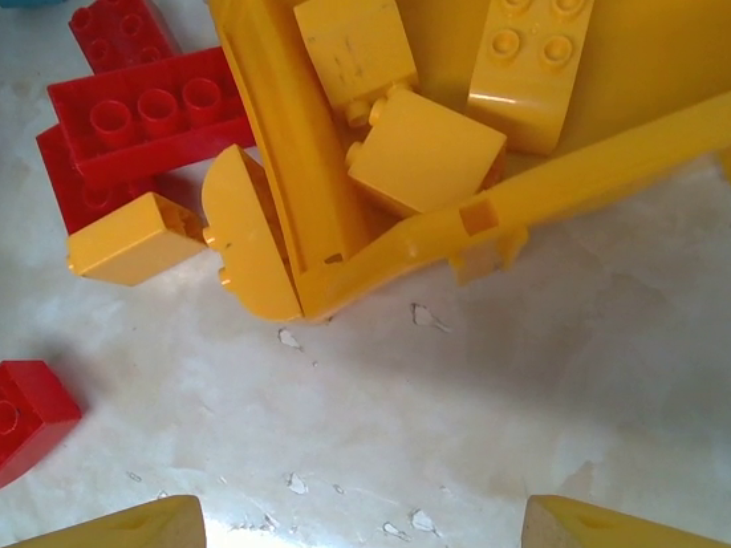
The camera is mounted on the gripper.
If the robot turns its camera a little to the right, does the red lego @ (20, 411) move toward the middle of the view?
no
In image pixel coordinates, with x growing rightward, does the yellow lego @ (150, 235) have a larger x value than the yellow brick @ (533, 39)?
no
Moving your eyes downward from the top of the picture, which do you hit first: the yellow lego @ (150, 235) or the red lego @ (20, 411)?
the yellow lego
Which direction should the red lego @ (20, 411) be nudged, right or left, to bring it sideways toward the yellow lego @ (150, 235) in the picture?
right
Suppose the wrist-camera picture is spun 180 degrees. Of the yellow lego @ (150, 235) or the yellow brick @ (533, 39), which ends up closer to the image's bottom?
the yellow brick
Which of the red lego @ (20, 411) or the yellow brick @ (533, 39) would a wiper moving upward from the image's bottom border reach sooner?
the red lego
